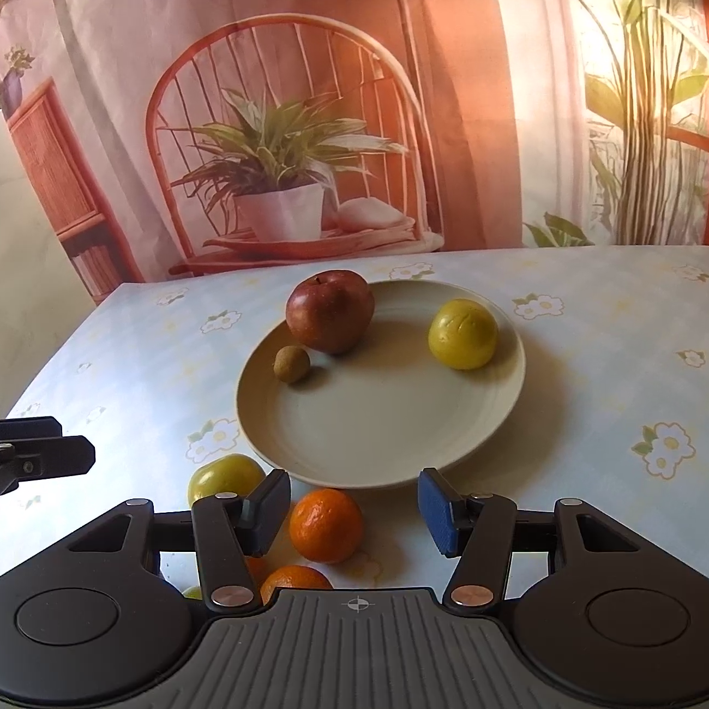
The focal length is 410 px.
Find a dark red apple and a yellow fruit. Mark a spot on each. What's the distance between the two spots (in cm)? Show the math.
Dark red apple: at (331, 308), depth ≈ 28.6 cm
Yellow fruit: at (464, 331), depth ≈ 25.4 cm
Gap across the image ≈ 8.8 cm
Depth gap = 28.6 − 25.4 = 3.2 cm
Total distance = √(gap across the image² + depth gap²) = √(8.8² + 3.2²) = 9.4 cm
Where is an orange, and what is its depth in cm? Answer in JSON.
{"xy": [324, 520], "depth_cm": 18.9}
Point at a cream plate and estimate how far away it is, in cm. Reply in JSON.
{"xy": [376, 414], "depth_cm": 27.0}
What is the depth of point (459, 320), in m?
0.256
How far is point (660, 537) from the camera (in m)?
0.162
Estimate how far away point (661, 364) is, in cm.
24.1
